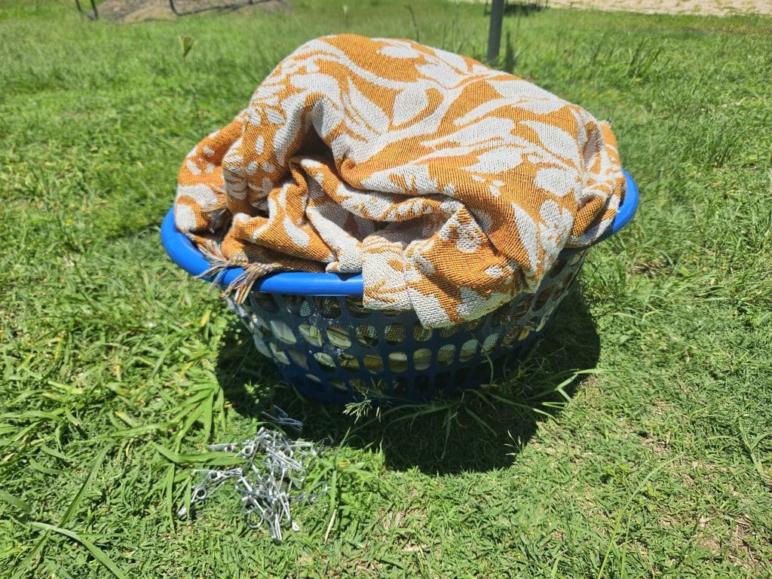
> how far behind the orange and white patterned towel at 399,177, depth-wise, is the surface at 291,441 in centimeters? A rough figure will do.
14 centimeters
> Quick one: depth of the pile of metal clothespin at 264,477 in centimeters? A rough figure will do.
87 centimeters
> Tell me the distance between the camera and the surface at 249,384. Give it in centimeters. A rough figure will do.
99 centimeters
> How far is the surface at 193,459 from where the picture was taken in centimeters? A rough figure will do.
89 centimeters
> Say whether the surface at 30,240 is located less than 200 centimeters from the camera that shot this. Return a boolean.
True
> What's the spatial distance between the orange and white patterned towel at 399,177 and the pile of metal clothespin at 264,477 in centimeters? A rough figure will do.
38 centimeters
